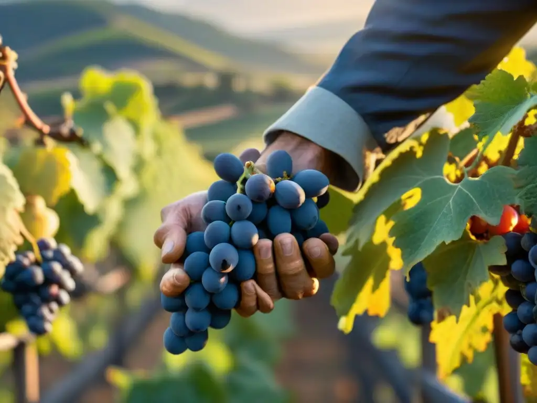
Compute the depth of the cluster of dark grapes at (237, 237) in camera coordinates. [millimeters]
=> 609 millimeters
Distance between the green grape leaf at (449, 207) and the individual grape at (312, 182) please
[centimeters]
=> 9.8 centimeters
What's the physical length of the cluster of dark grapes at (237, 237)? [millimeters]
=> 160 millimeters
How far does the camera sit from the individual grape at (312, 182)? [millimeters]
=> 636 millimeters
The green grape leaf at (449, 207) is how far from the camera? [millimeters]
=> 624 millimeters
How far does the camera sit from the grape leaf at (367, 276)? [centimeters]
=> 72.8 centimeters
